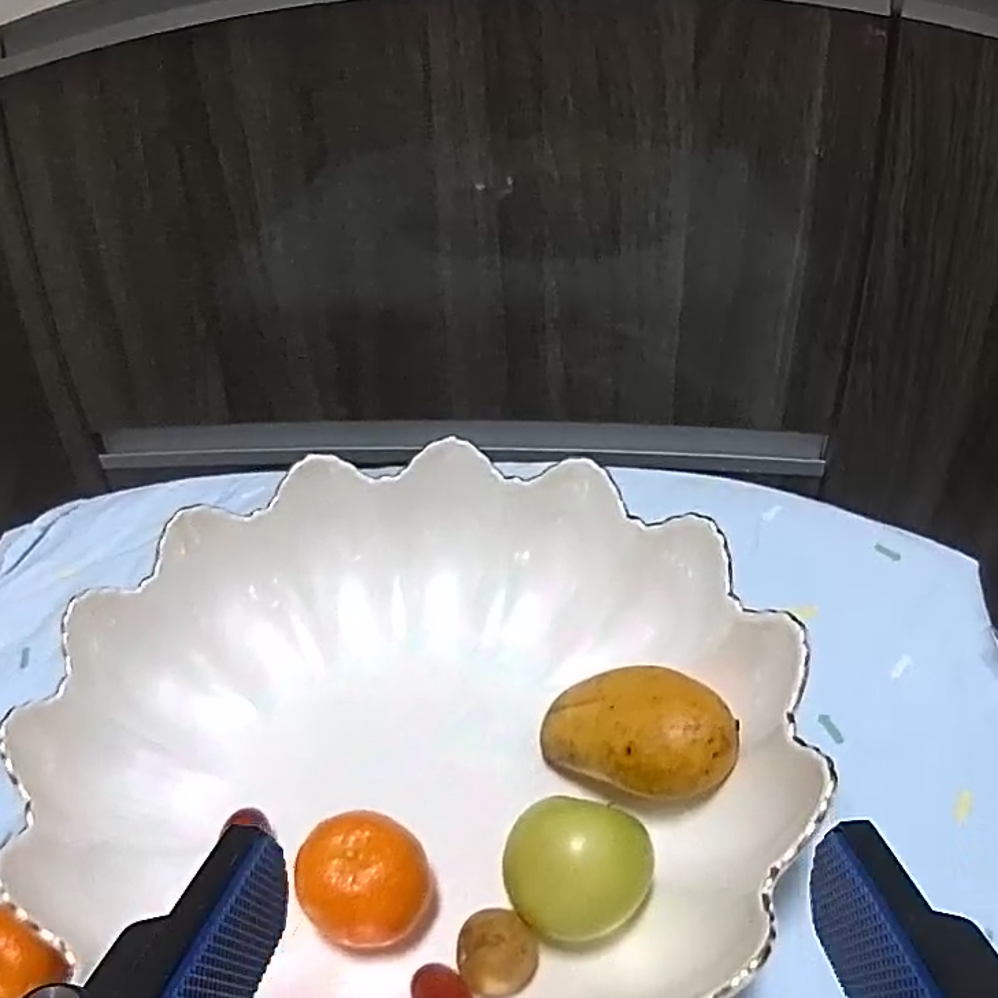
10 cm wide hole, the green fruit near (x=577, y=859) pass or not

yes

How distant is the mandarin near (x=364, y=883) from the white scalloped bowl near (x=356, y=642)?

about 13.7 cm

